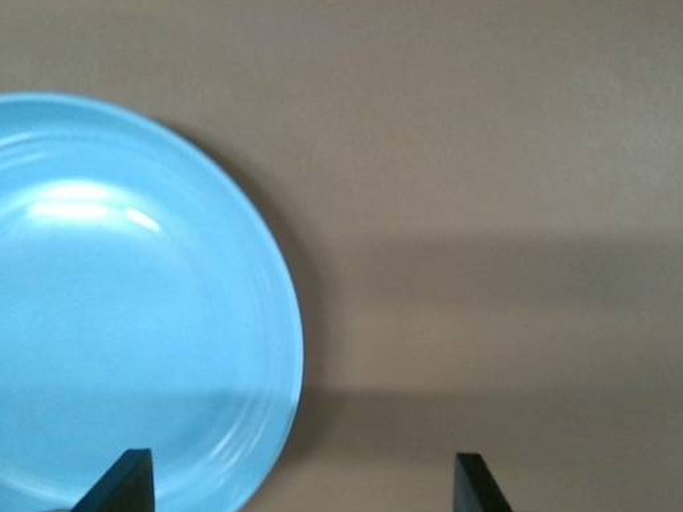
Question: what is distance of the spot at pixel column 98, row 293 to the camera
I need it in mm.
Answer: 220 mm.

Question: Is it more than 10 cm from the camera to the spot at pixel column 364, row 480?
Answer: Yes.

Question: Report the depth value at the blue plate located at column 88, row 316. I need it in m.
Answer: 0.221 m.

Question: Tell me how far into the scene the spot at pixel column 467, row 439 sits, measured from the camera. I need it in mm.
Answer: 229 mm.

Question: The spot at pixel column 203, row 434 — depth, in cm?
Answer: 22.5 cm.

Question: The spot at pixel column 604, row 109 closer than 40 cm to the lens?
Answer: Yes.

